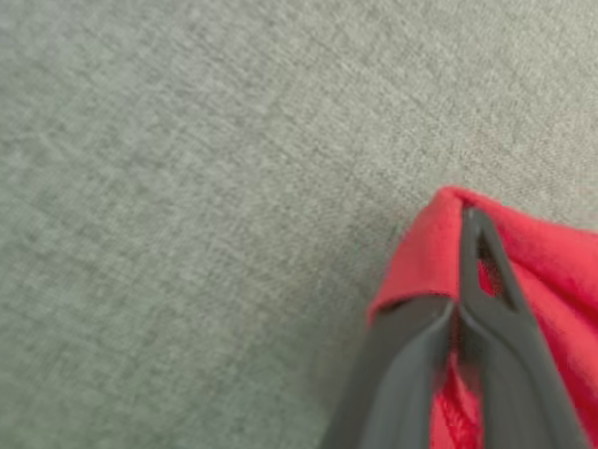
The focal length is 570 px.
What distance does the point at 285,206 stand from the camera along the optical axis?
0.357 ft

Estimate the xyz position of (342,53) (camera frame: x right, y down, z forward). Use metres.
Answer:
(0.009, -0.036, 0.118)

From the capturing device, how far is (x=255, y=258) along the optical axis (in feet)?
0.346

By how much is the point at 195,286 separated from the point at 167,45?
43 mm

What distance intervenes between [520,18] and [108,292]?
4.86 inches

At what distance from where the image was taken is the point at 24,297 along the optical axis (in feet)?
0.301

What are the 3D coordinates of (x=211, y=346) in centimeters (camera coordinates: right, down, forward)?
(-1.4, 2.0, 10.1)

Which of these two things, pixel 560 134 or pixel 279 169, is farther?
pixel 560 134

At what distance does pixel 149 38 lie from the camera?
0.339 feet

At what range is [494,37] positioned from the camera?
0.140 meters

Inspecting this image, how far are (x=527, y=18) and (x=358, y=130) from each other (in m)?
0.071

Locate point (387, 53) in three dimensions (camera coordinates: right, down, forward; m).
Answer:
(0.020, -0.039, 0.123)

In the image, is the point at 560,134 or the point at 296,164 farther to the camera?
the point at 560,134

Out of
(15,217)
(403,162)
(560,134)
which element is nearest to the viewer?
(15,217)

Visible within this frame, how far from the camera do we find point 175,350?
0.325 feet

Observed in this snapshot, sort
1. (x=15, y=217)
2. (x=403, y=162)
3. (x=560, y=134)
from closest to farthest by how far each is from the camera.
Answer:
(x=15, y=217), (x=403, y=162), (x=560, y=134)

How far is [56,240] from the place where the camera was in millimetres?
94

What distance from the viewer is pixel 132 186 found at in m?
0.099

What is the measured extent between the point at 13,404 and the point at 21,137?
0.128 ft

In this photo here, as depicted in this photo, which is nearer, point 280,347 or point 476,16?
point 280,347

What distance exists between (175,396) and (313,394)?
2.4 cm

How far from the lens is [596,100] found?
0.155 m

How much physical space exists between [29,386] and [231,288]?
3.2 centimetres
